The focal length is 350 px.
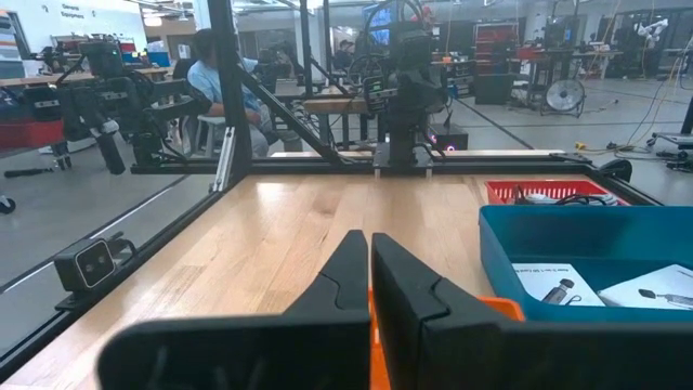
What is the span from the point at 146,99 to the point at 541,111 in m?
4.60

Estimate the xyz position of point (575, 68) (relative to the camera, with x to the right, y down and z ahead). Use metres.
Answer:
(2.706, -1.472, 4.104)

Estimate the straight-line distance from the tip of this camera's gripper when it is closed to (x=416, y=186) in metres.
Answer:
0.59

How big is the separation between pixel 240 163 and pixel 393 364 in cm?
75.2

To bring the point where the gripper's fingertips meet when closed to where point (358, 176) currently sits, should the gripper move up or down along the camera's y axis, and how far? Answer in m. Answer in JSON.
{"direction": "up", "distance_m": 0.057}

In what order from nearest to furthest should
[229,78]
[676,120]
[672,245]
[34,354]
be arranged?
1. [34,354]
2. [672,245]
3. [229,78]
4. [676,120]

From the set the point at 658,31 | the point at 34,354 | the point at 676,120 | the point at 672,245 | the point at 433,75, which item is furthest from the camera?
the point at 658,31

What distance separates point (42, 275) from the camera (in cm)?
187.0

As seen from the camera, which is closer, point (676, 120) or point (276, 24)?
point (276, 24)

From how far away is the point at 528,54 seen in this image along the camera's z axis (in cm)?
410.5

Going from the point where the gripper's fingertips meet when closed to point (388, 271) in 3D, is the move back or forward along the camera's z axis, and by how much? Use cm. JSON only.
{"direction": "back", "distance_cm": 2.6}

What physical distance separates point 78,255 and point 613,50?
17.083 ft

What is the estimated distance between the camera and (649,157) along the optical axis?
3.38 meters

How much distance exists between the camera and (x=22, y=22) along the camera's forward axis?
3.13 meters

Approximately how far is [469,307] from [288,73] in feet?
7.83

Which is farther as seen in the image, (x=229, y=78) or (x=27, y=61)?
(x=27, y=61)

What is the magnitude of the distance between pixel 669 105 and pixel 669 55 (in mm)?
623

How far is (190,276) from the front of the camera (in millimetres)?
427

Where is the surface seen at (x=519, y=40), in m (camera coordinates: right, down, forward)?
(2.017, -1.781, 4.060)

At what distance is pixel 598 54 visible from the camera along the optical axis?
4021 mm

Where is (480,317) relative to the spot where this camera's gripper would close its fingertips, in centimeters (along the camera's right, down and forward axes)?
(1.2, 0.3, -4.9)

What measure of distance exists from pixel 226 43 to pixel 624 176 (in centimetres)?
80.4

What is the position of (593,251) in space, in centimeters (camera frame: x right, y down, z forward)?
(30.0, 7.1, 42.2)

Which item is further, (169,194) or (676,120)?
(676,120)

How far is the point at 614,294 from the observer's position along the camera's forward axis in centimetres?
33.7

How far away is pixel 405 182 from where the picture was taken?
0.70 m

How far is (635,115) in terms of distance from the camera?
3920 mm
